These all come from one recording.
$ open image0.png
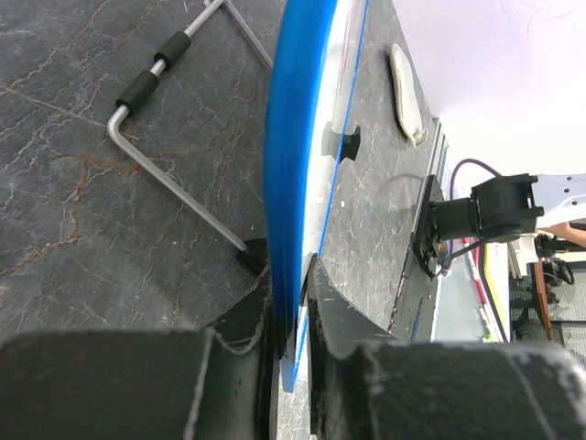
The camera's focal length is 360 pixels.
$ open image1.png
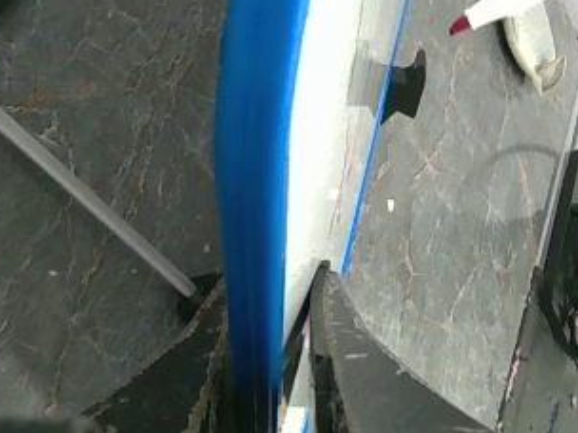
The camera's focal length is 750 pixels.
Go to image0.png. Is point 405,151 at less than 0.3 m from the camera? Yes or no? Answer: no
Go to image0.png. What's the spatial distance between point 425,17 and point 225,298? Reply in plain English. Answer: It comes to 0.668 m.
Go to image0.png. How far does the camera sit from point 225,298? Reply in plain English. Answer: 0.217 m.
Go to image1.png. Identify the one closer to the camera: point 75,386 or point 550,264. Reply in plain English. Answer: That would be point 75,386.
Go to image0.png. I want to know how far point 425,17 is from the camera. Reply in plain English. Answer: It's roughly 0.655 m from the lens.
